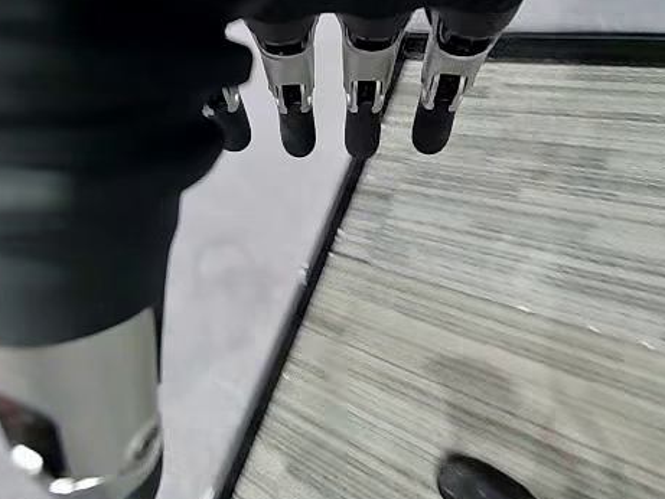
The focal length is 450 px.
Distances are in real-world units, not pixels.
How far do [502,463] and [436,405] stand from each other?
10.2 cm

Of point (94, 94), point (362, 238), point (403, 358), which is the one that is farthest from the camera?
point (362, 238)

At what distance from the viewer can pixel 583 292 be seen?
23.38 inches

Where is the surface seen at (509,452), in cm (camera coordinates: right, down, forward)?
(21.7, 24.9, 56.6)

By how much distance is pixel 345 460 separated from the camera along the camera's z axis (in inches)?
25.79

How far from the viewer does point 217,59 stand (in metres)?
0.07

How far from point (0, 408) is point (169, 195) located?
39 millimetres

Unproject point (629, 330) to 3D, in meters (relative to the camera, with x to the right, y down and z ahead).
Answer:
(0.358, 0.098, 0.557)

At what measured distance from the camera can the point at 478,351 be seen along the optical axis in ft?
2.05

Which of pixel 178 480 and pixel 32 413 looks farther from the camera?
pixel 178 480

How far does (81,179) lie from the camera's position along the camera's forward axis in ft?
0.18

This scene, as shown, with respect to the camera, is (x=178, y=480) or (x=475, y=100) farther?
(x=475, y=100)

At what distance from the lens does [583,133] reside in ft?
2.20

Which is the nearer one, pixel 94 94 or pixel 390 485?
pixel 94 94

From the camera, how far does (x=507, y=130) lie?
2.398 ft

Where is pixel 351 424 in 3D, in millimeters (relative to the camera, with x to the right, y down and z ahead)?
(27, 257, 670)

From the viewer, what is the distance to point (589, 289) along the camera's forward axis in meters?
0.59

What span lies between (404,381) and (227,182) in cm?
37.7

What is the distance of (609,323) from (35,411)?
637 mm

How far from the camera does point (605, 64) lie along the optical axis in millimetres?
692

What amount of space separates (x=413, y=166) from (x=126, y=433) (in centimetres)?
75.4

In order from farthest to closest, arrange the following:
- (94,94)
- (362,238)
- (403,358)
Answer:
(362,238)
(403,358)
(94,94)

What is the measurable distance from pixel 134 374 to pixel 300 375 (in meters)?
0.68
